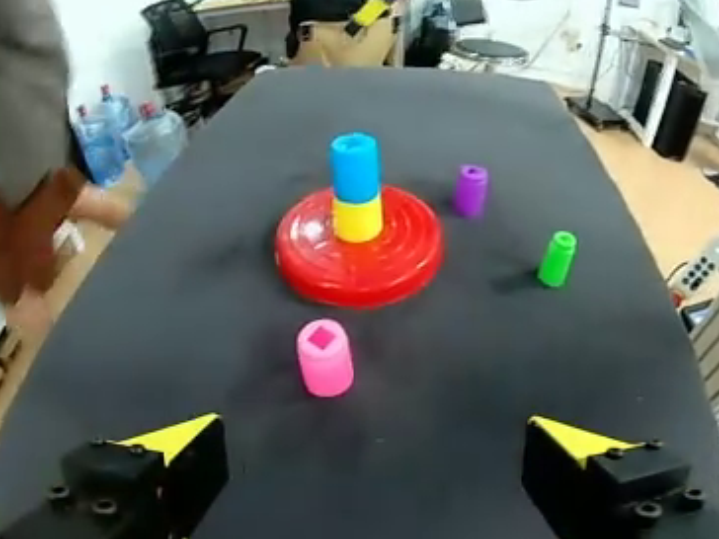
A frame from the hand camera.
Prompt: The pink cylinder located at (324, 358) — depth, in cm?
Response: 28.9 centimeters.

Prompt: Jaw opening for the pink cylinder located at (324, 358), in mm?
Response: 39 millimeters.

